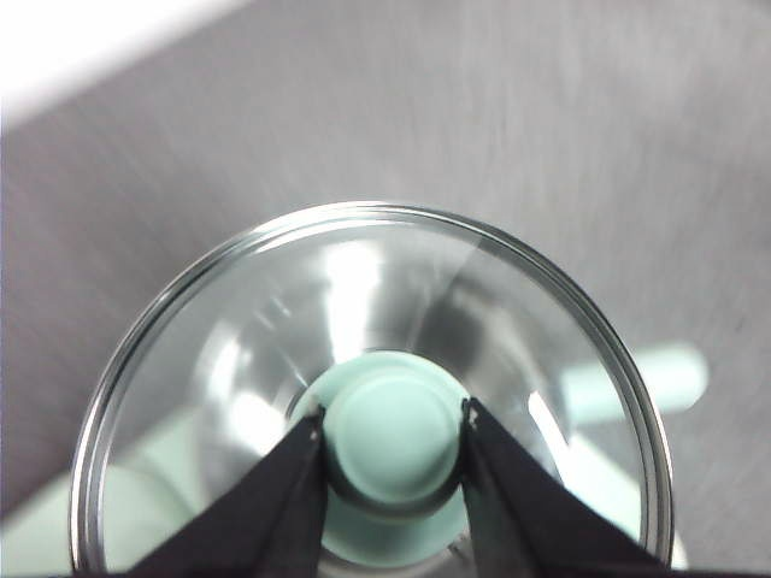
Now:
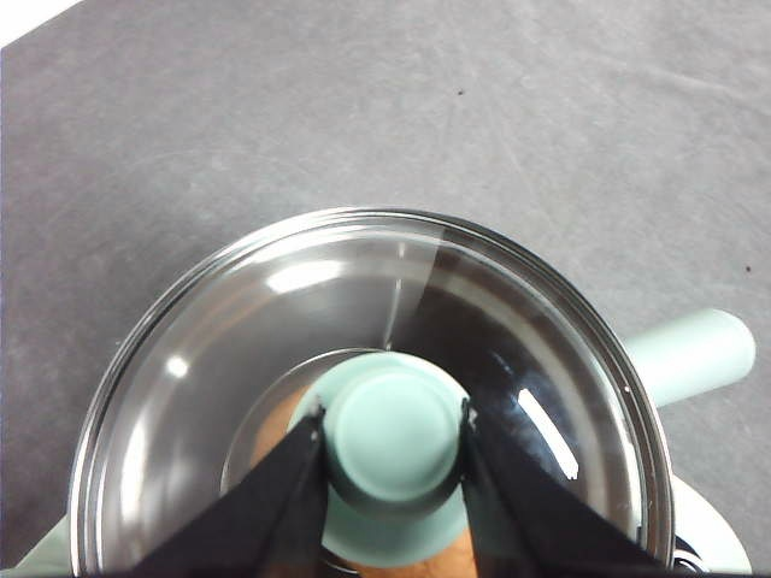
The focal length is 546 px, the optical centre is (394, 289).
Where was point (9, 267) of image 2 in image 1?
[109, 241]
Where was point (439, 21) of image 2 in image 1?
[493, 68]
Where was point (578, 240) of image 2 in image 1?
[591, 277]
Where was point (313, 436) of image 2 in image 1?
on the gripper
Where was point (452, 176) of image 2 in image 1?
[486, 208]
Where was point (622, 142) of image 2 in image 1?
[643, 195]
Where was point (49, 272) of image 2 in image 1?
[141, 249]
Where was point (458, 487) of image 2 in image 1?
moved
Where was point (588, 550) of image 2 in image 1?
on the gripper
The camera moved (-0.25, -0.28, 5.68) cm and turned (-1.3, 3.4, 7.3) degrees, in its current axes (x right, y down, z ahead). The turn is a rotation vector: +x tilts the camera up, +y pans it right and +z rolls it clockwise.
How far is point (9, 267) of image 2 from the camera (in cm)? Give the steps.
In image 1: (109, 241)
Lens distortion: small
Corrected for the turn = (109, 241) rotated by (1.3, -3.4, -7.3) degrees = (61, 267)
Disparity in x = 61 - 9 = 52 px
Pixels from centre = 61 - 394 = -333 px
Depth = (focal length * move right - pixels from centre * move ahead) / disparity = (546 * (-0.25) - (-333) * 5.68) / 52 = (-136.5 - (-1891.44)) / 52 = 1754.94 / 52 = 33.7 cm
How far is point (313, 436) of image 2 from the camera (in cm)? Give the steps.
In image 1: it moves with the camera, so can't triangulate
Depth ≈ 10.4 cm
